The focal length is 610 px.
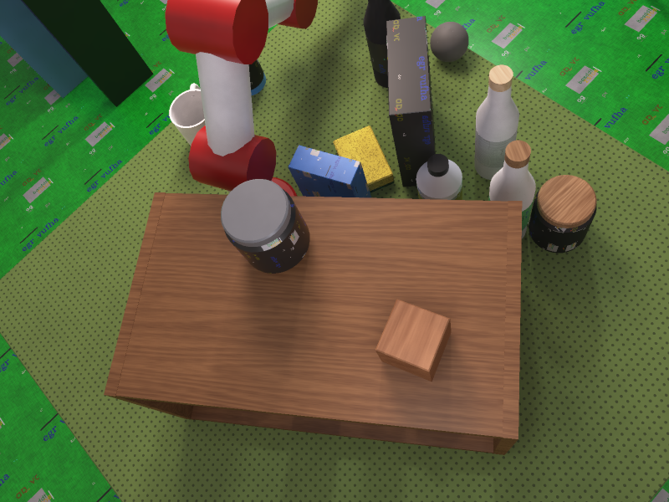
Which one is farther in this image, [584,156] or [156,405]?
[584,156]

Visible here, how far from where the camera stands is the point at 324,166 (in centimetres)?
87.2

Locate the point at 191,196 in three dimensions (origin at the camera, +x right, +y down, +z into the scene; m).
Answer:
(-0.188, -0.072, 0.809)

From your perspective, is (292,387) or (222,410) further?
(222,410)

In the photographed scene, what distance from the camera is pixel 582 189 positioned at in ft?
2.777

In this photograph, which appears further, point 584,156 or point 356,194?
point 584,156

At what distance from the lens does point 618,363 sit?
851 mm

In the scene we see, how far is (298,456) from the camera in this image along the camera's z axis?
88.8 cm

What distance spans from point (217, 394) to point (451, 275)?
30.1 cm

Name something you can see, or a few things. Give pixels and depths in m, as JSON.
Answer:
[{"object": "cube", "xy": [414, 340], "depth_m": 0.621}, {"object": "bottle", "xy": [495, 123], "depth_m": 0.853}, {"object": "box", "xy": [328, 175], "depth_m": 0.865}]

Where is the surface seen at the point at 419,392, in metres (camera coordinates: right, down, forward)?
(0.091, 0.152, 0.658)

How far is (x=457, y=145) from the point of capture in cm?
102.6

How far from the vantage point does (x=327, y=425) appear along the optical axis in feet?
2.891

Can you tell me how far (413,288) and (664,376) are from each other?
40.2cm

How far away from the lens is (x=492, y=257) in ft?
2.292

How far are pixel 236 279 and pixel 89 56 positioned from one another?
1.596 metres

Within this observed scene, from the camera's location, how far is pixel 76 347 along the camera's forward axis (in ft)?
3.360

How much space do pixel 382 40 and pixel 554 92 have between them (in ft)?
3.678
